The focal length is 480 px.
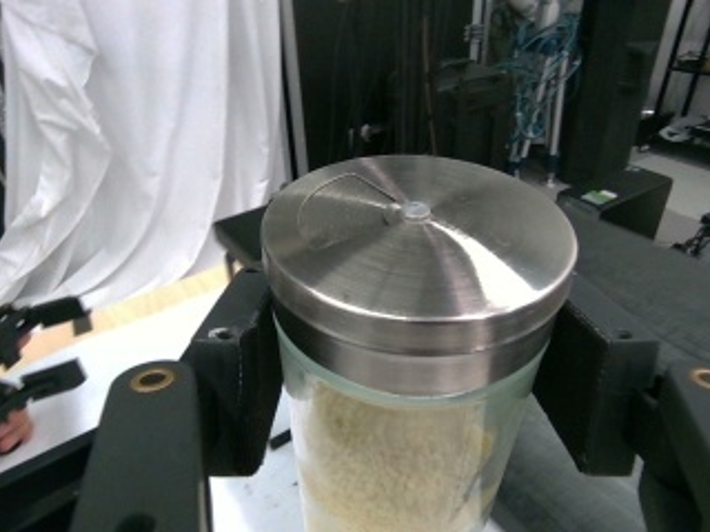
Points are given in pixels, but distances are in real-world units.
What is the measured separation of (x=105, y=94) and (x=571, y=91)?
1960 mm

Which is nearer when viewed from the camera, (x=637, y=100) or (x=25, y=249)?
(x=25, y=249)

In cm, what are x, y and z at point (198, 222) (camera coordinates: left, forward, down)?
(57.4, 177.2, -15.9)

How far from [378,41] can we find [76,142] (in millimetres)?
1227

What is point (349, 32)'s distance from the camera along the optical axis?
6.331 feet

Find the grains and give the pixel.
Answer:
(387, 455)

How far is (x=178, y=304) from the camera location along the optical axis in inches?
24.09

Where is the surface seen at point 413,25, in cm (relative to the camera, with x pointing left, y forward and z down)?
(-15.2, 124.2, -62.4)

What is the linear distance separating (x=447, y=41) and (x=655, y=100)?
56.20 inches

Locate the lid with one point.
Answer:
[418,251]

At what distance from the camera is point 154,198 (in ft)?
5.673

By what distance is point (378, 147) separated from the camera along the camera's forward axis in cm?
224.1

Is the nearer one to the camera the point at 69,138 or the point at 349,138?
the point at 69,138

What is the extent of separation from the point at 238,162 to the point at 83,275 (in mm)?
679

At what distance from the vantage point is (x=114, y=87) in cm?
155.6

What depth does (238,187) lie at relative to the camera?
5.989ft

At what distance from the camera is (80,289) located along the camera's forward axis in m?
1.667

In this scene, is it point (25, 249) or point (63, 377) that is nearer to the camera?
point (63, 377)

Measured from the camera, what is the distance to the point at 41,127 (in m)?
1.428
